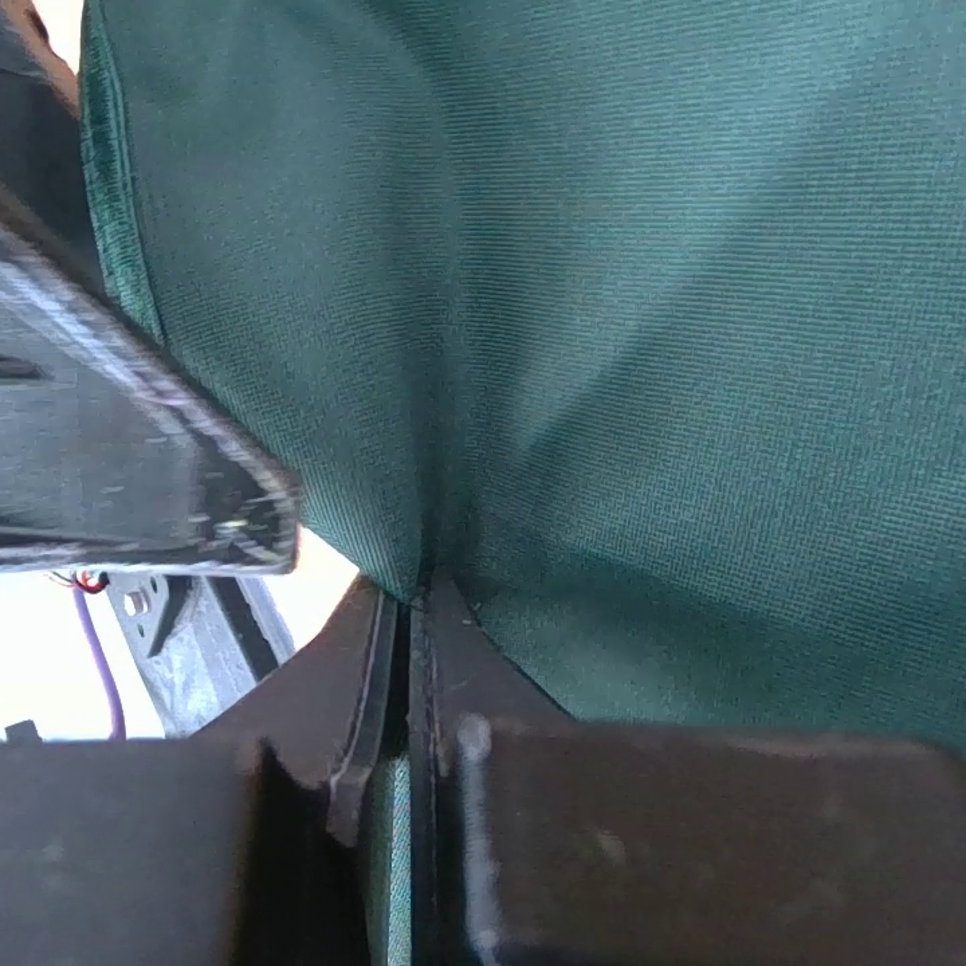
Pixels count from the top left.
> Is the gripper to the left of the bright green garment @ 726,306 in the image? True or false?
True
